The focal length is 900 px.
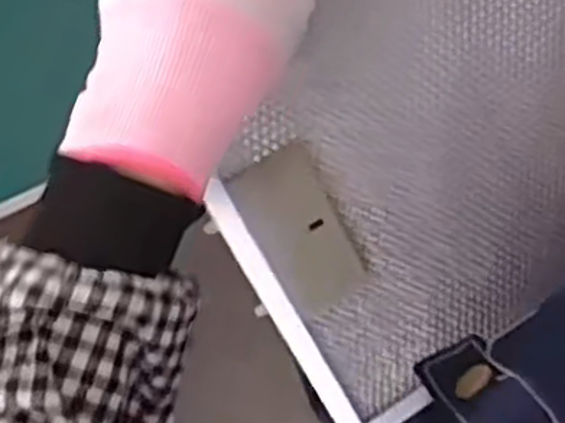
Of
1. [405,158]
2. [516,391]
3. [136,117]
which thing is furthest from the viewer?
[405,158]

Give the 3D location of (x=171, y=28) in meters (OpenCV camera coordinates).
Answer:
(-0.042, -0.070, 0.343)

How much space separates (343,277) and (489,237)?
0.09 meters

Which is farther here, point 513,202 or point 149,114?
point 513,202

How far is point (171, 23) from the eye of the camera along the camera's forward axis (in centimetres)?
34.2

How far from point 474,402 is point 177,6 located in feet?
0.59

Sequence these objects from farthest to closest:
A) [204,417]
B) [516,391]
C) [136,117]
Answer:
[204,417], [136,117], [516,391]

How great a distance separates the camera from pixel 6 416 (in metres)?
0.31

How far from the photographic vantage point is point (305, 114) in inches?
16.89

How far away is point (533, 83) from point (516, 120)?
22 mm

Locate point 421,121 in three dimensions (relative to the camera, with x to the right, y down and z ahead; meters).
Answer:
(0.071, -0.046, 0.457)

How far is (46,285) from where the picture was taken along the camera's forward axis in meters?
0.31

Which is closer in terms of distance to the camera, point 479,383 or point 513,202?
point 479,383

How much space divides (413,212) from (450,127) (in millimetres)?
48

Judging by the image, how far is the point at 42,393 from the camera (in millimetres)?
311

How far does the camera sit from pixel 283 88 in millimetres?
423

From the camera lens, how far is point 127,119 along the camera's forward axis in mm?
337

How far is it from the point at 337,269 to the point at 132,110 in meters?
0.16

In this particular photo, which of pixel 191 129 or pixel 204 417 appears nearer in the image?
pixel 191 129

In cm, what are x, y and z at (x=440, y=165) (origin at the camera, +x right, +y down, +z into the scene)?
(8.2, -2.4, 46.7)

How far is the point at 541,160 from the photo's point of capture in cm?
48.4

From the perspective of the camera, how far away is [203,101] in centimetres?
34.4

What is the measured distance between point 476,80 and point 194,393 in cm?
83.2
